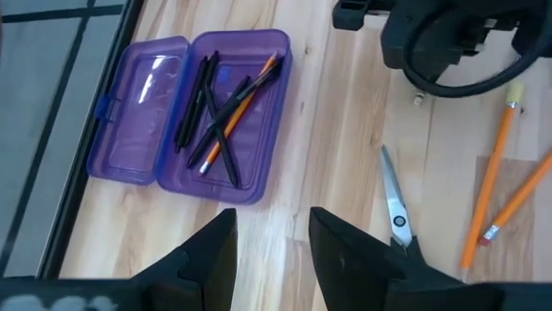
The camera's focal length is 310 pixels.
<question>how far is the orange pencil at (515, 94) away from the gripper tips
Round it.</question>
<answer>0.33 m</answer>
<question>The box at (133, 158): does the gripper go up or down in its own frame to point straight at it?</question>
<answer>down</answer>
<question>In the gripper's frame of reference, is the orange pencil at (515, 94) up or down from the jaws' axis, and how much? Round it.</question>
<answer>up: 0.02 m</answer>
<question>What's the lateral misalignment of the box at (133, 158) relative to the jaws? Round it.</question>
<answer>left: 0.17 m</answer>
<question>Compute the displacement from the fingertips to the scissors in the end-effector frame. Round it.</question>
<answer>right: 0.14 m; down: 0.11 m; forward: 0.16 m</answer>
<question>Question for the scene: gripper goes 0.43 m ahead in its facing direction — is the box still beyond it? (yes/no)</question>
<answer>no</answer>
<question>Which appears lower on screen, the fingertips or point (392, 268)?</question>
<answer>point (392, 268)</answer>
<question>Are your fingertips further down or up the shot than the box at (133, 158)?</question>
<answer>down</answer>
